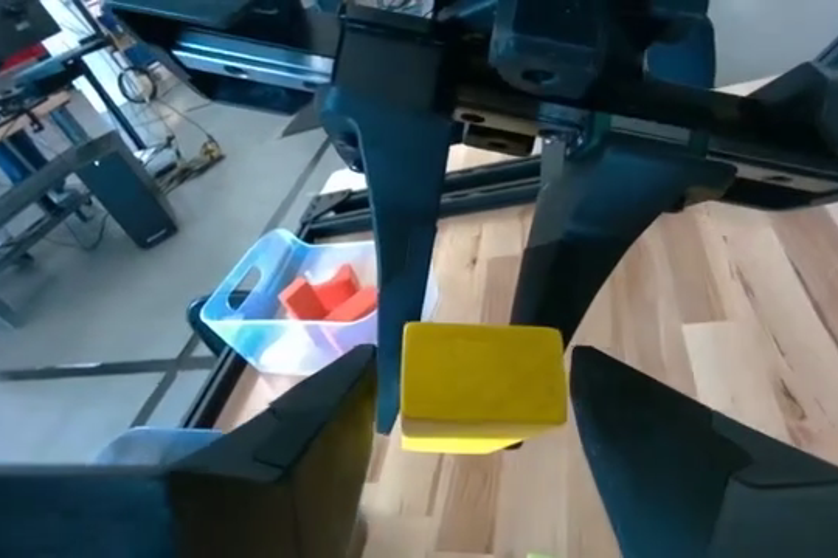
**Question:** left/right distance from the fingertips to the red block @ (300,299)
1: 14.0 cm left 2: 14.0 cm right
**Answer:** 1

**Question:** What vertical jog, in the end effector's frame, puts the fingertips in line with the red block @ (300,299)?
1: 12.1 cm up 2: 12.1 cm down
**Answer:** 2

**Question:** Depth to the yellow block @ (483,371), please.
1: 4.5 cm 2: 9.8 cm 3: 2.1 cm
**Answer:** 2

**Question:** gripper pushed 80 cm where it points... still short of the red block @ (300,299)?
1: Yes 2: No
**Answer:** 2

